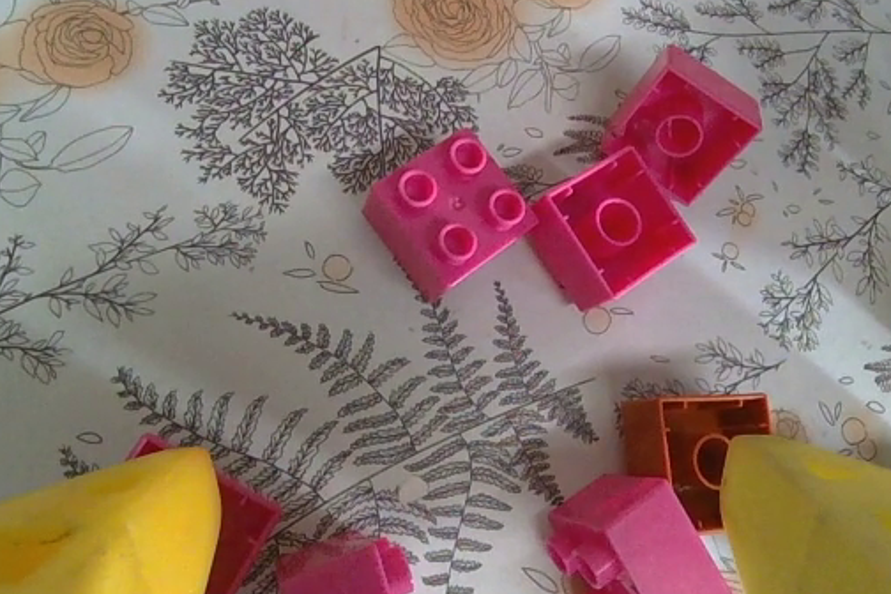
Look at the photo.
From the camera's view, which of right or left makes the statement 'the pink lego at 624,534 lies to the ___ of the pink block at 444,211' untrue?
left
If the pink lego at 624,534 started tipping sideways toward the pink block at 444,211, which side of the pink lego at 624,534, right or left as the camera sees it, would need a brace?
left
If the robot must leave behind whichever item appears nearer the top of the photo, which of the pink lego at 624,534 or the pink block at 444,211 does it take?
the pink lego
